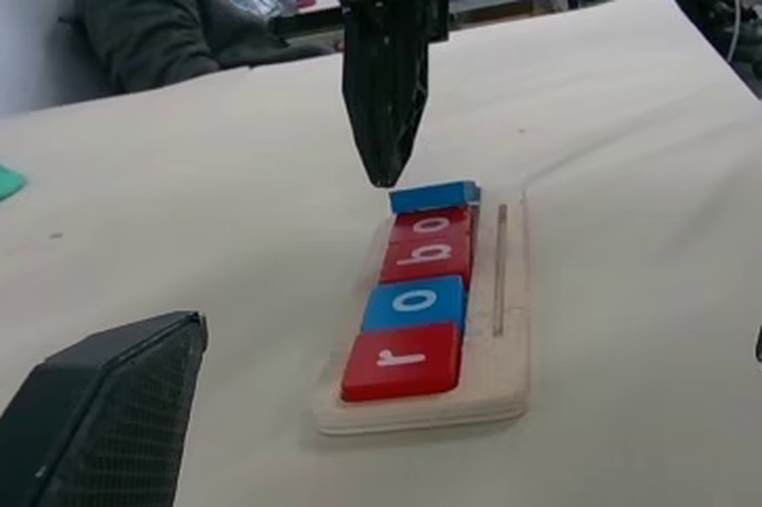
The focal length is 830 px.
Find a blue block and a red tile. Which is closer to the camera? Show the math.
Blue block: pixel (422, 301), depth ≈ 24.9 cm
Red tile: pixel (410, 361), depth ≈ 22.1 cm
Depths: 22.1 < 24.9
Closer: red tile
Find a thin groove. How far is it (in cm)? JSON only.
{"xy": [502, 232], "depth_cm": 29.2}
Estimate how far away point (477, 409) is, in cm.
20.8
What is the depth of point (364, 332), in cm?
23.9
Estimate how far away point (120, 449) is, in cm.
7.3
